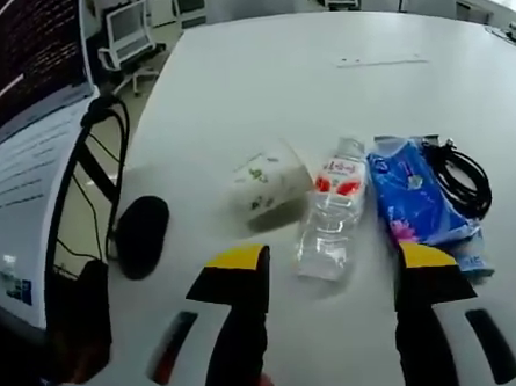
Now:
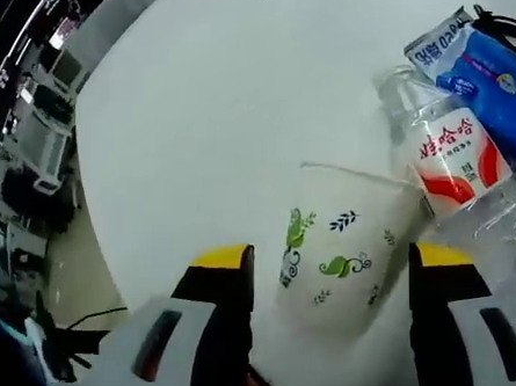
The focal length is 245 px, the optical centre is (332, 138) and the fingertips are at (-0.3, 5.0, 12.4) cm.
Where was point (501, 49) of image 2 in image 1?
[423, 160]
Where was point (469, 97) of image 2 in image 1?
[379, 171]
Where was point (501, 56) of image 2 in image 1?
[420, 165]
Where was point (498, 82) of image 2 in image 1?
[408, 178]
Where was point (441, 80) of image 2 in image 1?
[372, 156]
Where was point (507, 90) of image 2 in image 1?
[410, 184]
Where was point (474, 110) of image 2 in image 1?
[376, 178]
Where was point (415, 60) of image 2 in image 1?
[377, 145]
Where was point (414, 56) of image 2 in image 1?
[378, 143]
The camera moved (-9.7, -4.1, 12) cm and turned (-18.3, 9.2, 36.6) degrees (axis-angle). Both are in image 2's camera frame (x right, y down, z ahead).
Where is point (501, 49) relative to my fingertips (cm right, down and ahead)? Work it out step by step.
Match in image 1: (423, 160)
Lens distortion: too large to triangulate
Depth by eye ≈ 14.4 cm
Right of the camera ≈ 12.8 cm
Down from the camera ≈ -6.8 cm
Offset = (right, down, depth) − fingertips = (12.8, -6.8, 14.4) − (-0.3, 5.0, 12.4) = (13.1, -11.8, 2.0) cm
Between the fingers? no
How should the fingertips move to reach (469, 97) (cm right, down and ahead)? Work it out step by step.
Match in image 1: (379, 171)
Lens distortion: too large to triangulate
Depth by eye ≈ 14.8 cm
Right of the camera ≈ 9.4 cm
Down from the camera ≈ -2.8 cm
Offset = (right, down, depth) − fingertips = (9.4, -2.8, 14.8) − (-0.3, 5.0, 12.4) = (9.7, -7.8, 2.4) cm
Between the fingers? no
